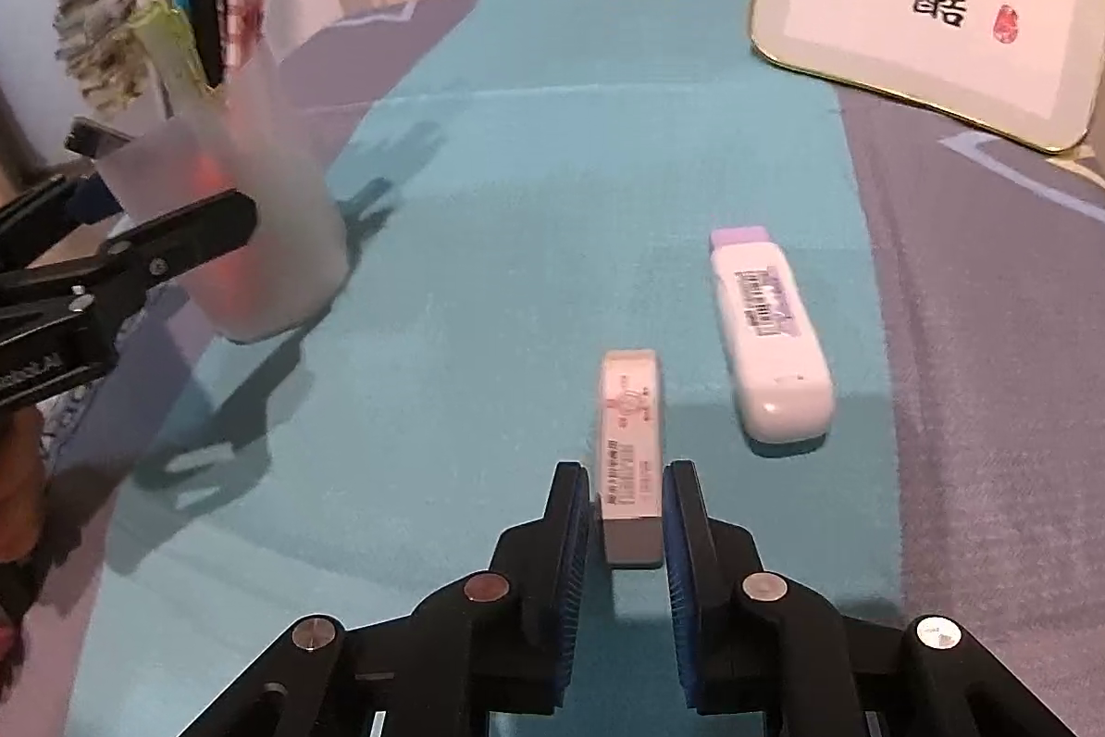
If the eraser were pushed sideways until it fit snugly against the cup, which way would it travel in the photo, right or left?
Answer:
left
To carry something from the cup over to the eraser, which direction in the camera image does the arm travel, right or left?
Answer:
right
Which way should the gripper drift, right or left, to bump into the correction tape?
Answer:
right
For someone facing the lens head-on, which arm, right or left, could reach the correction tape without crossing their body?
Answer:
left
If the image is read out row by row starting from the top, is the eraser reached before the cup?
Answer:
no
